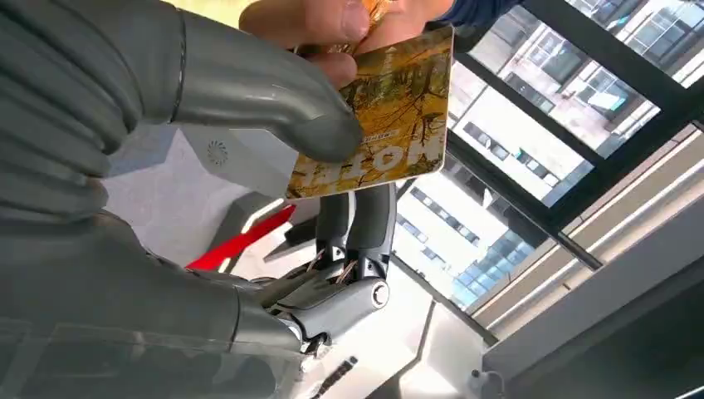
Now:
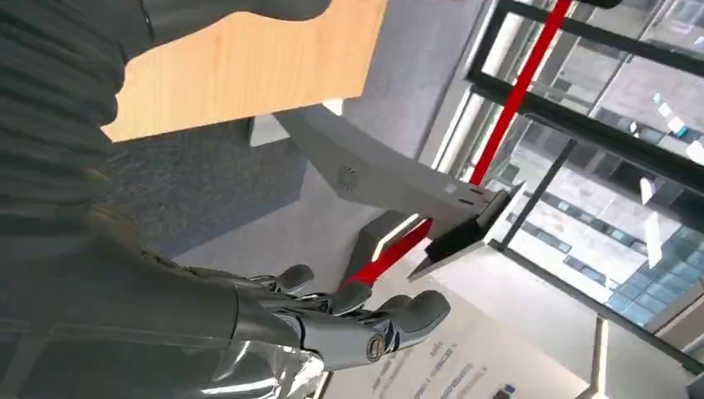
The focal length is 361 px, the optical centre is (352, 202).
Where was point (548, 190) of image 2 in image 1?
[416, 186]
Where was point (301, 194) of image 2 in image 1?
[168, 158]
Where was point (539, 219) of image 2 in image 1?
[406, 210]
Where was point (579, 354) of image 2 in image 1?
[418, 329]
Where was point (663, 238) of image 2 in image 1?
[494, 238]
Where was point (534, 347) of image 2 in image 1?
[383, 323]
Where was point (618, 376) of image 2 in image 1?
[443, 348]
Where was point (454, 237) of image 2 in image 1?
[316, 224]
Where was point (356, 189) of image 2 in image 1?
[228, 166]
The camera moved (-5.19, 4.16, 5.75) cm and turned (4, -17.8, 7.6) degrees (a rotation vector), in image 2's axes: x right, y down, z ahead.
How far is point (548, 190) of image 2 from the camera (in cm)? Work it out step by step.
In image 1: (416, 186)
Lens distortion: small
Corrected for the turn = (416, 186) rotated by (-4, 17.8, -7.6) degrees = (541, 194)
Shift in x = 541 - 548 = -7 px, too small to triangulate
Estimated depth: about 358.0 cm
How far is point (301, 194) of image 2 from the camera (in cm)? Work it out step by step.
In image 1: (168, 158)
Lens distortion: small
Corrected for the turn = (168, 158) rotated by (-4, 17.8, -7.6) degrees = (292, 202)
Shift in x = 292 - 301 = -9 px, too small to triangulate
Estimated depth: about 211.0 cm
